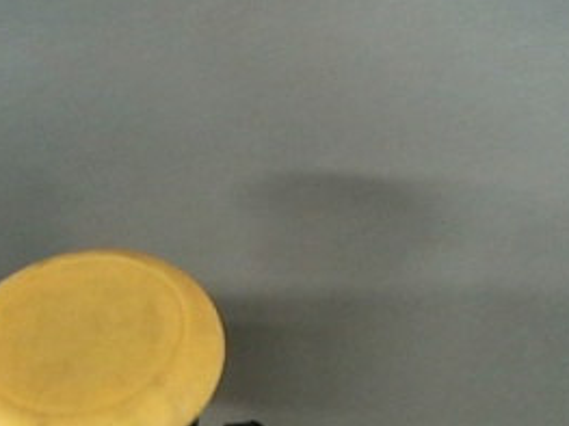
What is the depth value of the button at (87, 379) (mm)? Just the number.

123

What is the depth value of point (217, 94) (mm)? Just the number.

183

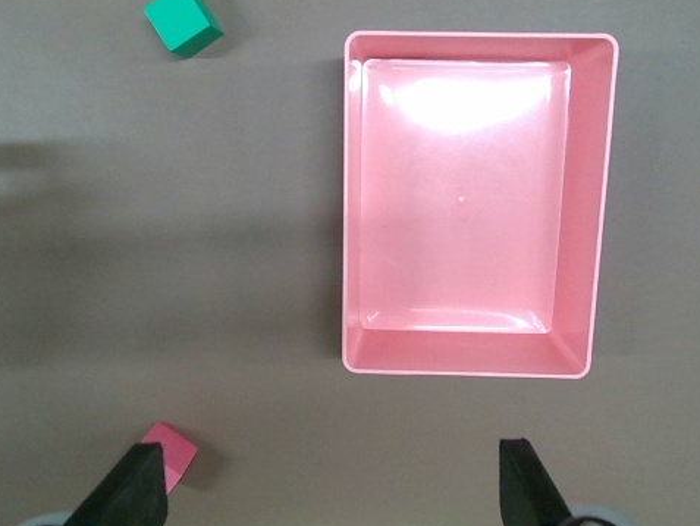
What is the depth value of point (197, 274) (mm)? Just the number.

668

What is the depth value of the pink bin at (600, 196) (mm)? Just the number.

512

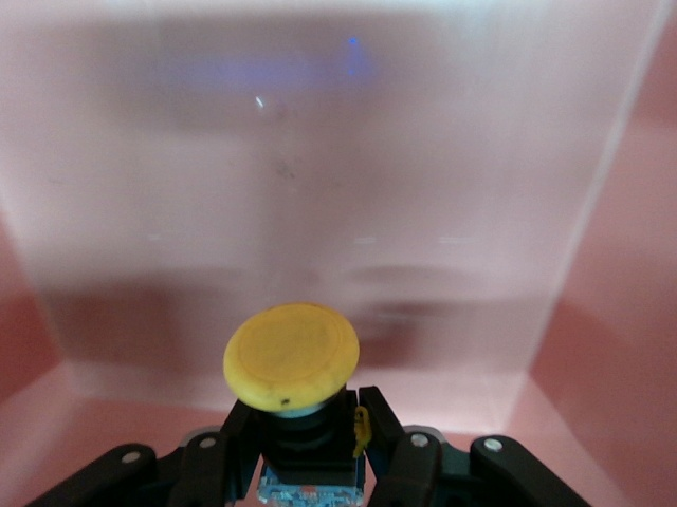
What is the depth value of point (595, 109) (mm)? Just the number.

127

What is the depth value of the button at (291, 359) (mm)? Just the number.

126

